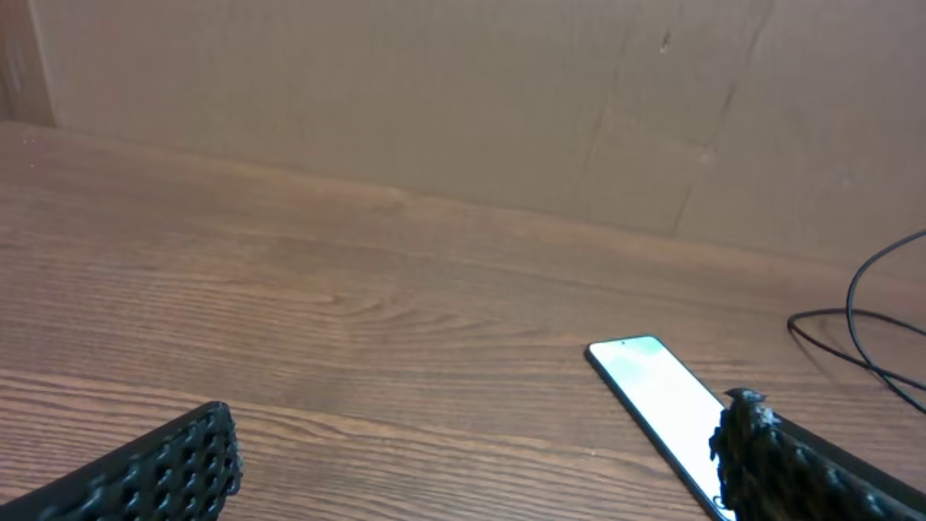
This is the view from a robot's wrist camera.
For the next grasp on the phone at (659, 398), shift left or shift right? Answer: right
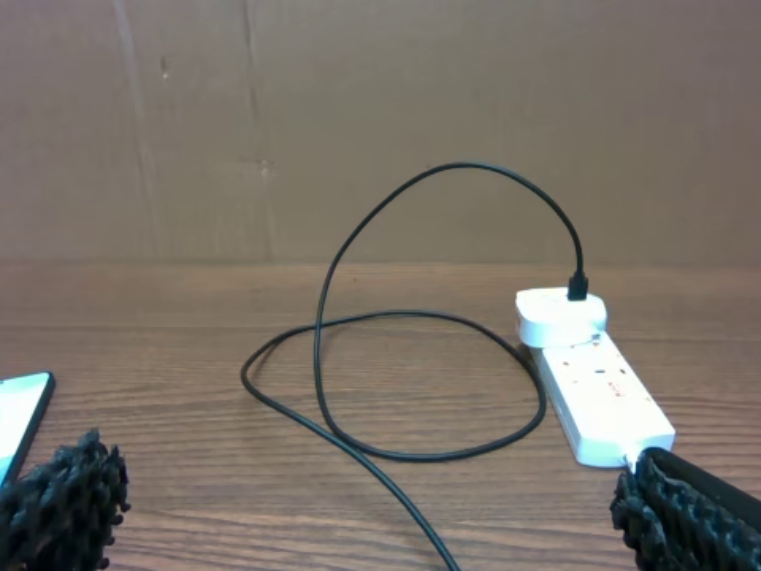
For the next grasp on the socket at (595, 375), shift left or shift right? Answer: right
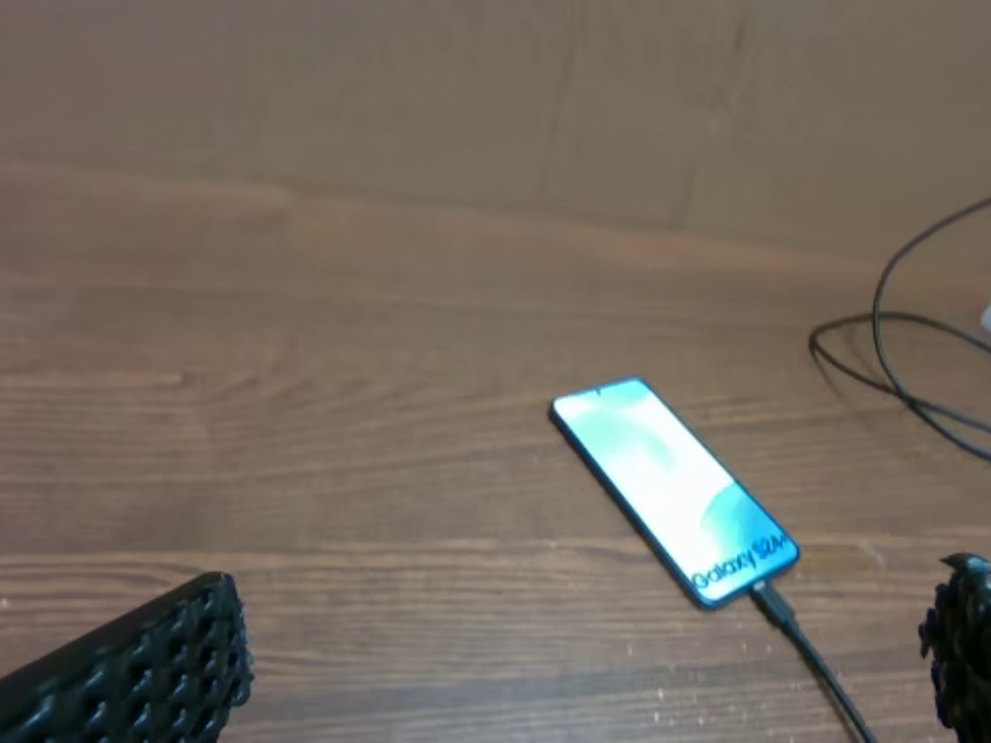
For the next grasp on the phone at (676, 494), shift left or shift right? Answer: right
